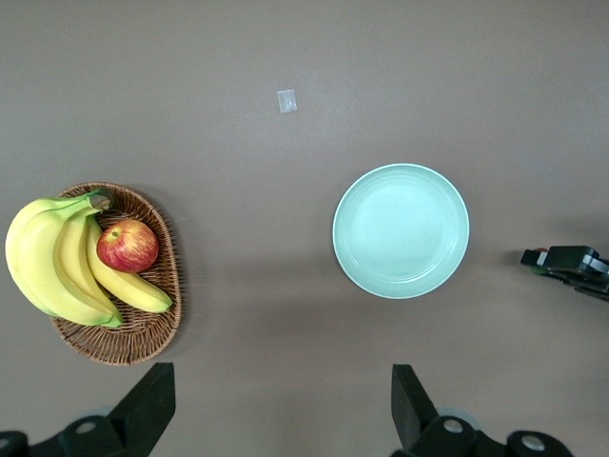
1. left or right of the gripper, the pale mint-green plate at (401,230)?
right
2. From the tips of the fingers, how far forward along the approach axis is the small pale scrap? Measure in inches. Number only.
15.2
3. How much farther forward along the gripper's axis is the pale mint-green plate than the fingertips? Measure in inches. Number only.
15.4
